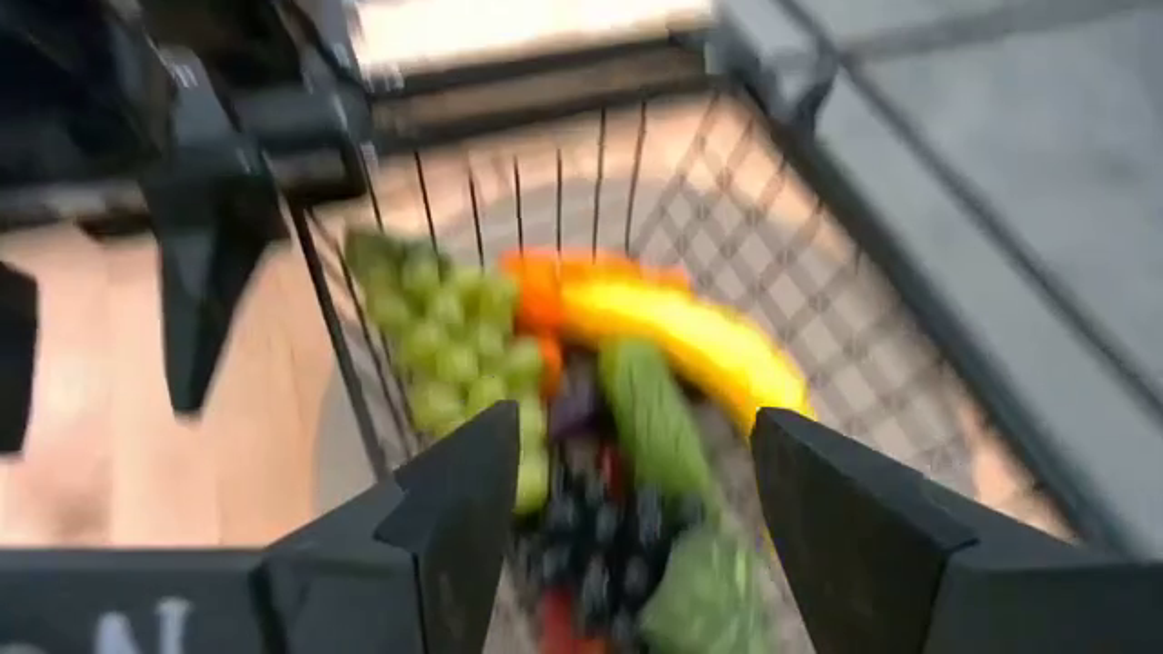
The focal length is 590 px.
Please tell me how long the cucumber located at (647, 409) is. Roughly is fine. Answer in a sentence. At full length, the cucumber located at (647, 409) measures close to 3 in.
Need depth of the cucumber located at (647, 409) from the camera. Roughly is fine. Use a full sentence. The distance between the camera and the cucumber located at (647, 409) comes out to 11 in.
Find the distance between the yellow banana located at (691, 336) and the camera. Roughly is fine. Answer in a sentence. Seen from the camera, the yellow banana located at (691, 336) lies at a depth of 12 in.
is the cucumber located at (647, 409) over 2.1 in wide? Nope
